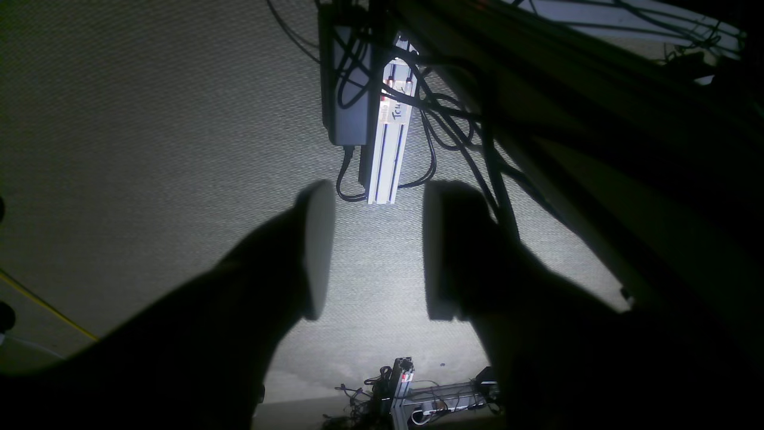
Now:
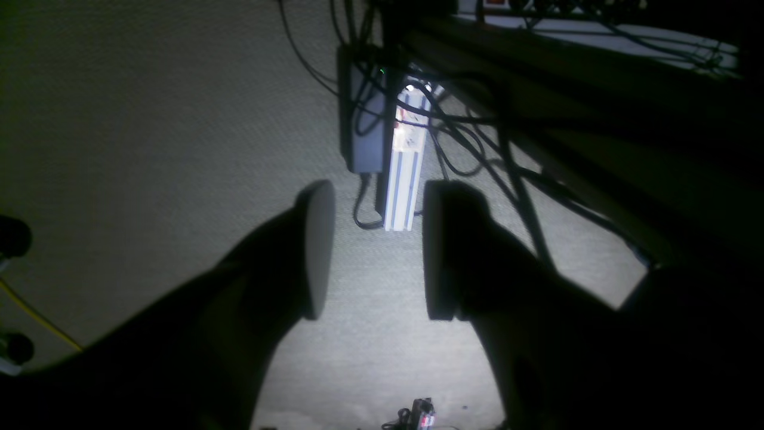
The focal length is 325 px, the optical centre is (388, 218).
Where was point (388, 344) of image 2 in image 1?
[371, 310]
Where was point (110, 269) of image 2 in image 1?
[83, 238]
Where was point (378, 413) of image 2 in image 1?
[360, 370]
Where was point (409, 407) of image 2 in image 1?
[390, 365]
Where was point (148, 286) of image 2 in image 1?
[126, 255]
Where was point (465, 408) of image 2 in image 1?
[443, 365]
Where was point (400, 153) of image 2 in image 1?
[385, 125]
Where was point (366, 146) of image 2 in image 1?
[349, 118]
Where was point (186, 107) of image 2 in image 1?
[151, 69]
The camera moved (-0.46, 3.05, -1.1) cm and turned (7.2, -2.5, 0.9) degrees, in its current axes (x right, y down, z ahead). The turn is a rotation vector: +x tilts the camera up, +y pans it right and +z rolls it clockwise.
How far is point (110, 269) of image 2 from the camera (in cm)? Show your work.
In image 1: (83, 238)
Lens distortion: small
With the camera's turn undone = (83, 238) rotated by (-7.2, 2.5, -0.9) degrees = (105, 283)
Shift in y = 283 − 269 = 14 px
Pixels from centre = 283 − 218 = 65 px
Depth = (focal length × move down − pixels from centre × move ahead) ÷ shift = (325 × 3.05 − 65 × (-1.1)) ÷ 14 = (991.25 − (-71.5)) ÷ 14 = 1062.75 ÷ 14 = 75.9 cm
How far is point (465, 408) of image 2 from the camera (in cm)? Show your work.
In image 1: (443, 365)
Lens distortion: small
With the camera's turn undone = (443, 365) rotated by (-7.2, 2.5, -0.9) degrees = (465, 418)
Shift in y = 418 − 408 = 10 px
Pixels from centre = 418 − 218 = 200 px
Depth = (focal length × move down − pixels from centre × move ahead) ÷ shift = (325 × 3.05 − 200 × (-1.1)) ÷ 10 = (991.25 − (-220)) ÷ 10 = 1211.25 ÷ 10 = 121.1 cm
